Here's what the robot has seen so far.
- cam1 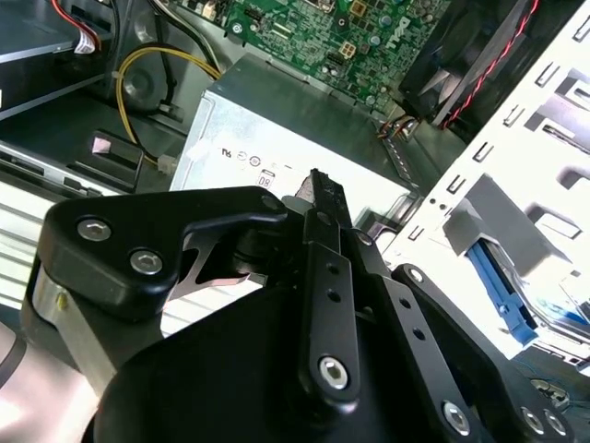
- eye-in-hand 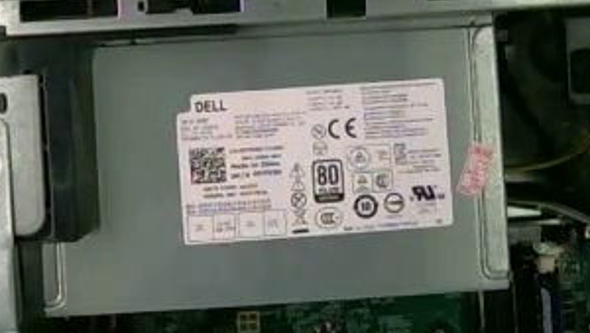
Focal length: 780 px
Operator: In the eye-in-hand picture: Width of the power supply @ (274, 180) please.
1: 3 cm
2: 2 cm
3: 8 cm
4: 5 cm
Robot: 3: 8 cm
